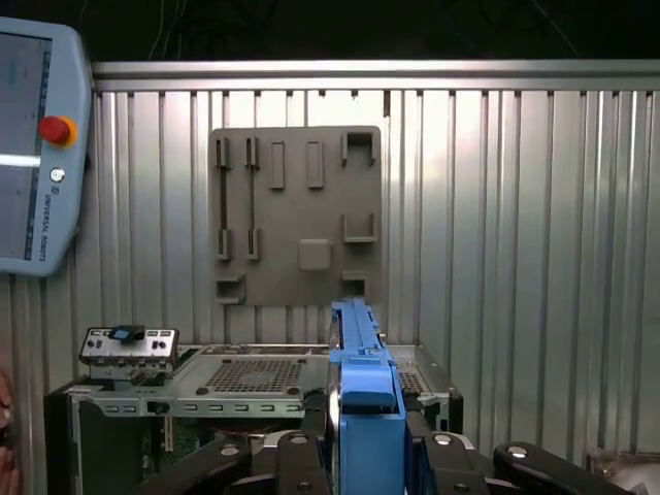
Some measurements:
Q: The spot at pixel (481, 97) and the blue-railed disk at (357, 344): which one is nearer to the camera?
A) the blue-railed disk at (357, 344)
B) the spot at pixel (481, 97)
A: A
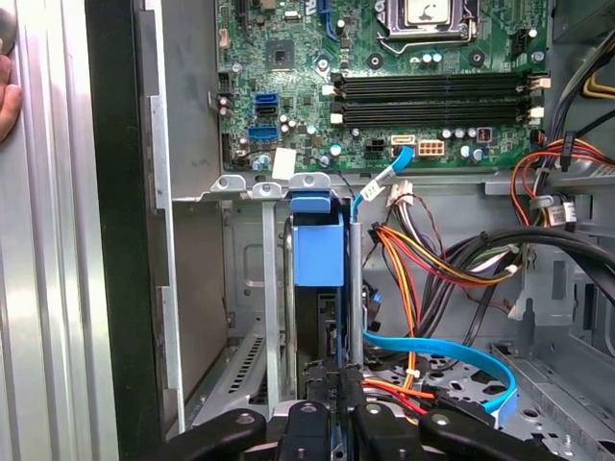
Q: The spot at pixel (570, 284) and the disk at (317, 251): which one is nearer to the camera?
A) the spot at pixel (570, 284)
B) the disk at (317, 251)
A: B
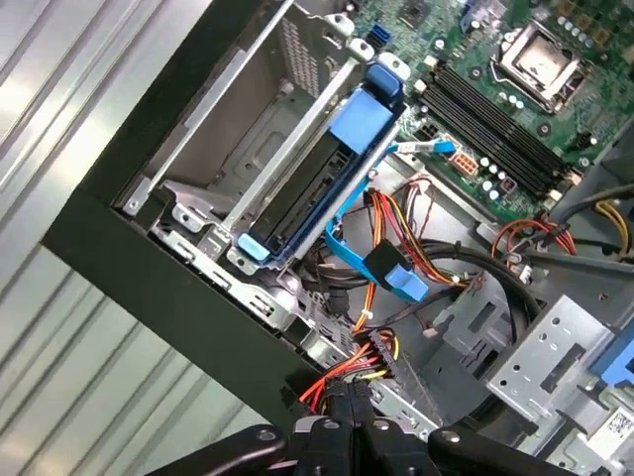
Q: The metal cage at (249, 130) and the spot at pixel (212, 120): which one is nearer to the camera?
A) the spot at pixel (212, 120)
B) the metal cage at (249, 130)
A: A
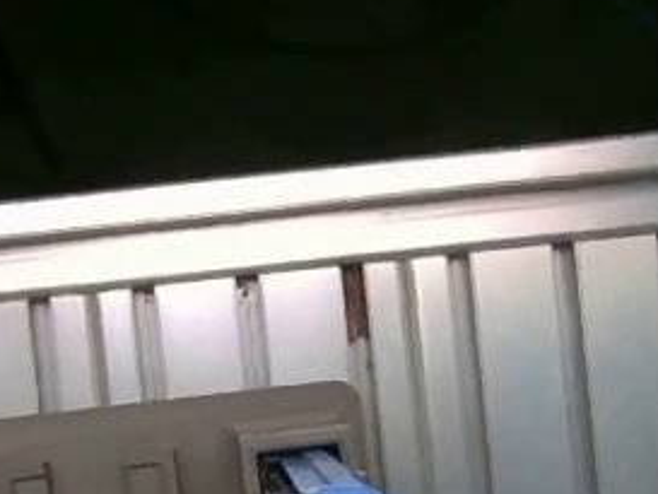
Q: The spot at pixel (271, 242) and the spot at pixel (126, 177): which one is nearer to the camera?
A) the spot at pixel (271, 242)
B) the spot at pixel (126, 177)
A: A
